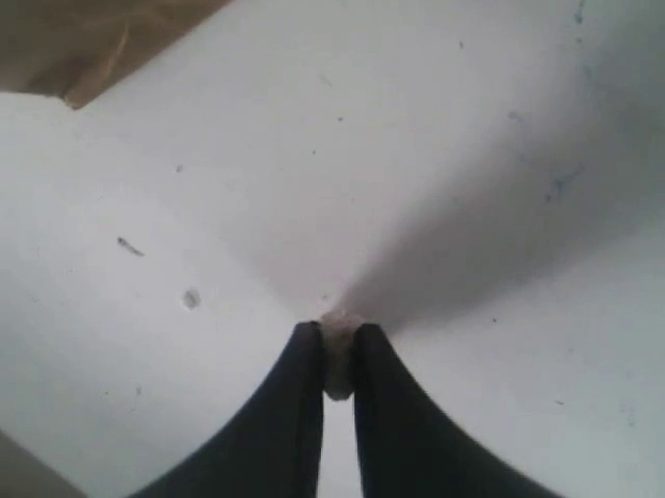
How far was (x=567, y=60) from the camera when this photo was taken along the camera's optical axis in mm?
114

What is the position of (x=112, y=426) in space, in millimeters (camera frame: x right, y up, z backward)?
(-60, -56, -143)

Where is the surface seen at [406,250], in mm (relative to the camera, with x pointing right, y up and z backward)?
(18, -6, -125)

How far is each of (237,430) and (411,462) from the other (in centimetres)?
2.5

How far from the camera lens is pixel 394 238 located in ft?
0.409

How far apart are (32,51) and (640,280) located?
136 millimetres

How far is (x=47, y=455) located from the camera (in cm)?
14.6

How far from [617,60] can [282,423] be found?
0.103 meters

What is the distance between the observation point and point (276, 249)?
12.8 cm

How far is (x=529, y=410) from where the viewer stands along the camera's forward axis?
129 mm

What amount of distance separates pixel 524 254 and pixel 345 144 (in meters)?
0.050

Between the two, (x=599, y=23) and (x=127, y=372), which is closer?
(x=599, y=23)

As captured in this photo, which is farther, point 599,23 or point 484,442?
point 484,442

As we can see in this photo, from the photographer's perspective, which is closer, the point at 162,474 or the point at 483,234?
the point at 483,234

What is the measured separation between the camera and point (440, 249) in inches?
4.89

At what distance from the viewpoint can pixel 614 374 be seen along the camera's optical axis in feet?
0.413

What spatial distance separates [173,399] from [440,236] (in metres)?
0.084

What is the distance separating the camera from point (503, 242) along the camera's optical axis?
123 millimetres

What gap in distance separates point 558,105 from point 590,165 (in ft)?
0.052

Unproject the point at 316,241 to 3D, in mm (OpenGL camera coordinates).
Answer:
(-4, -4, -126)

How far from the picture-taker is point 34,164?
12.9 cm
